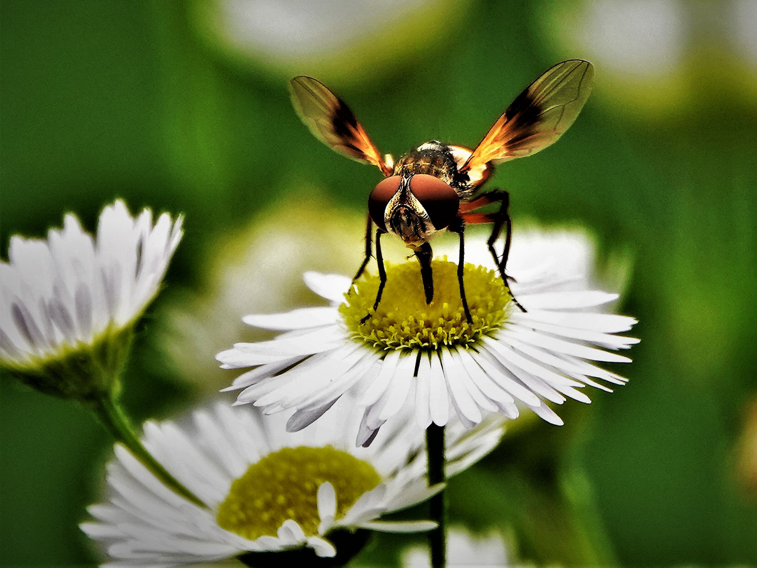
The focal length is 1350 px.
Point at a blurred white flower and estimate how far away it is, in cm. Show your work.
Pixel: (267, 485)
Edge pixels: (88, 509), (496, 441)
Size in the image = √((496 − 88)² + (509 − 441)²) = 414 px
Physical size ≈ 1.7 cm
Depth = focal length × physical size ÷ size in the image = 1350 × 1.7 ÷ 414 = 5.5 cm
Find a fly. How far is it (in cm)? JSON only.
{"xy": [446, 168], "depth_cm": 5.6}
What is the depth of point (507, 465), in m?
0.07
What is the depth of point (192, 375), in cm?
7.6
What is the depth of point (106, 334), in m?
0.06
